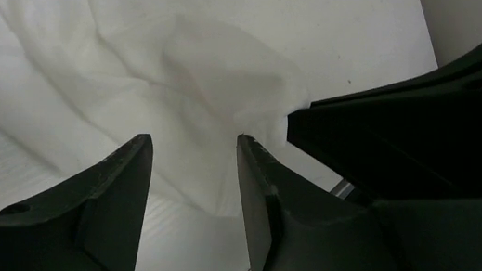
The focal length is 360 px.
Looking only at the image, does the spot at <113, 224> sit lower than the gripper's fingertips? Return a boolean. True
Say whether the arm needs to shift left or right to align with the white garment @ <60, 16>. Left
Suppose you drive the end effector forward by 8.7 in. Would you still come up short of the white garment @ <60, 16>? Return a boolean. False
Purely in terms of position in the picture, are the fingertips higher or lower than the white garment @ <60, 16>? Lower
